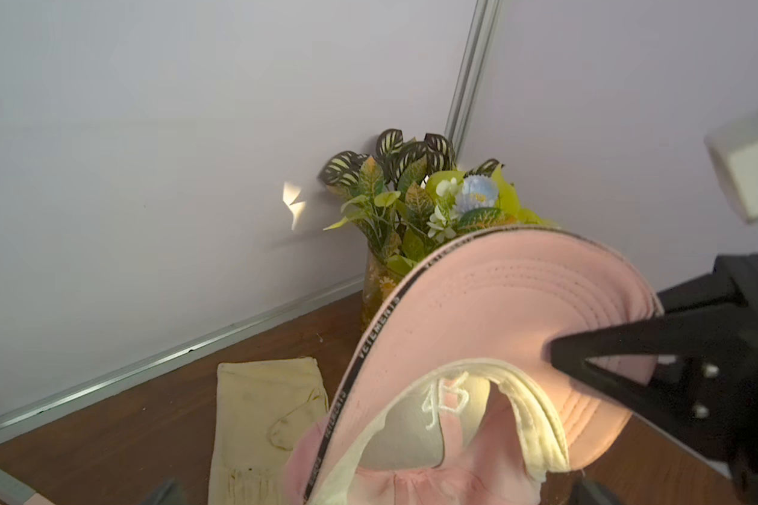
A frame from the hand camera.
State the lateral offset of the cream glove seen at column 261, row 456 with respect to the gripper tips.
left 11.8 centimeters

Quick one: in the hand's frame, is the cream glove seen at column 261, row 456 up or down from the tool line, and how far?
down 29.0 centimeters

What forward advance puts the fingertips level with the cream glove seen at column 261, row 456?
24.3 centimeters

